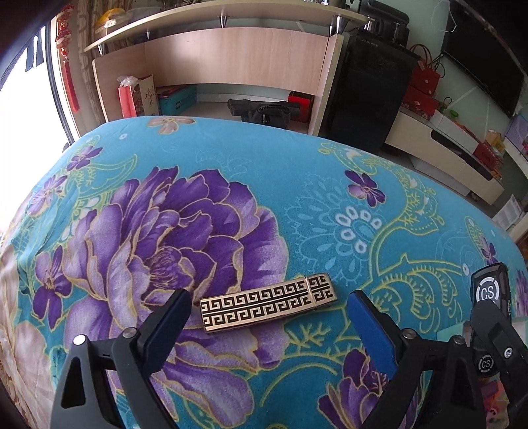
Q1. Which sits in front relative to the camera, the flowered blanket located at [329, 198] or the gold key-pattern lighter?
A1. gold key-pattern lighter

